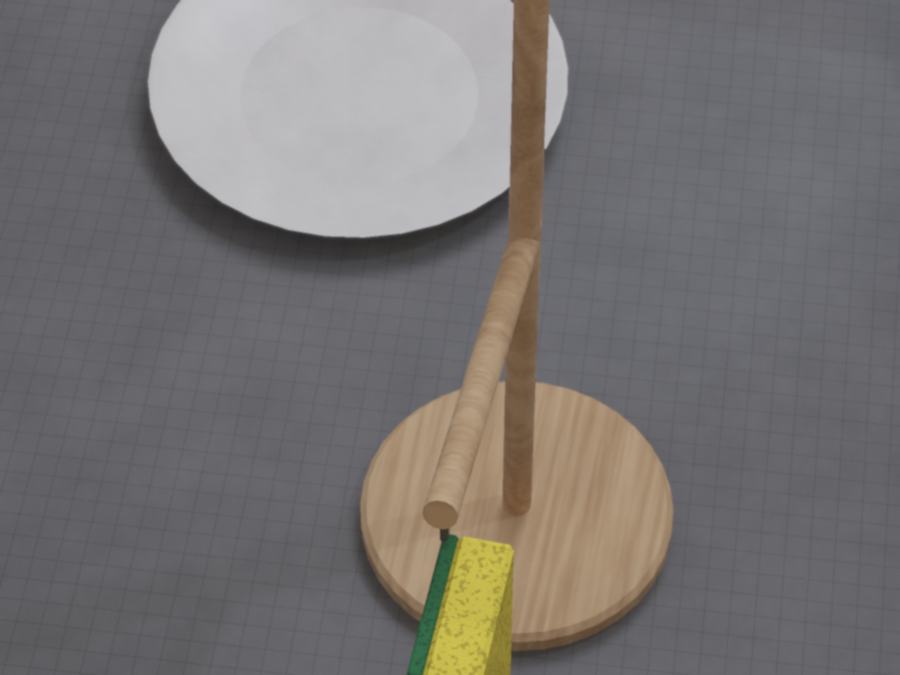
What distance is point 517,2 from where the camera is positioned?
1.093 meters

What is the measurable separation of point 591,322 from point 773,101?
0.601ft

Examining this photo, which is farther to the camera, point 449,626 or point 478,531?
point 478,531

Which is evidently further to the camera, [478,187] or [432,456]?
[478,187]

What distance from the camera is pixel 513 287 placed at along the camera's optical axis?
3.851 ft

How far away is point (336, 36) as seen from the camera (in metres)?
1.575

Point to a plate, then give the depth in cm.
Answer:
(344, 108), 154.3 cm

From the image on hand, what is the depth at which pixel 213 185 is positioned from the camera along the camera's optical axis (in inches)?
58.70

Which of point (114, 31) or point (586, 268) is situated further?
point (114, 31)

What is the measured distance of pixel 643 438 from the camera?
4.599ft

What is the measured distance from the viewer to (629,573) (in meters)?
1.352

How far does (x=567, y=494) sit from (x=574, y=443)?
1.18 inches

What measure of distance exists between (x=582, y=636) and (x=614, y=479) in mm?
85

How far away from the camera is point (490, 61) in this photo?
1558mm

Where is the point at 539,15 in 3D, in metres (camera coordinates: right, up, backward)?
(0.034, 0.124, -1.096)

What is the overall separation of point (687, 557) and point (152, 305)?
30.8 centimetres

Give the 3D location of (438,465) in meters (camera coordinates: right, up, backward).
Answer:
(-0.004, -0.048, -1.080)

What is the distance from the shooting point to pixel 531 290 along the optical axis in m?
1.232
